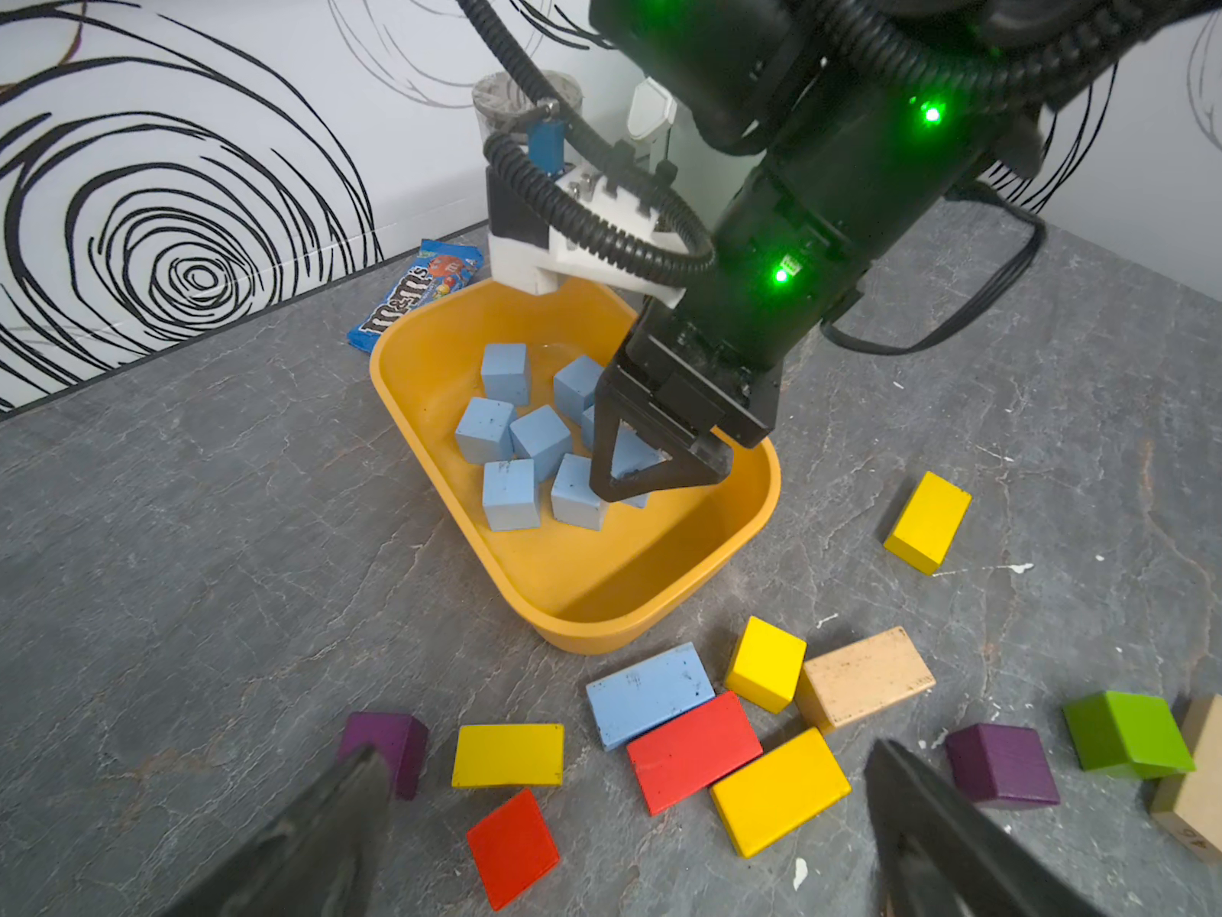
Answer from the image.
Q1. Which of the table at pixel column 136, row 555 and the blue brick at pixel column 649, row 705 is at the greater distance from the camera? Tell me briefly.
A1. The table.

Q2. wondering how long the blue brick at pixel column 649, row 705 is
Tell me briefly.
A2. Roughly 2.4 inches at its longest.

Q3. i need the depth for the red block at pixel column 693, row 749
Tell me briefly.
A3. Roughly 9.6 inches.

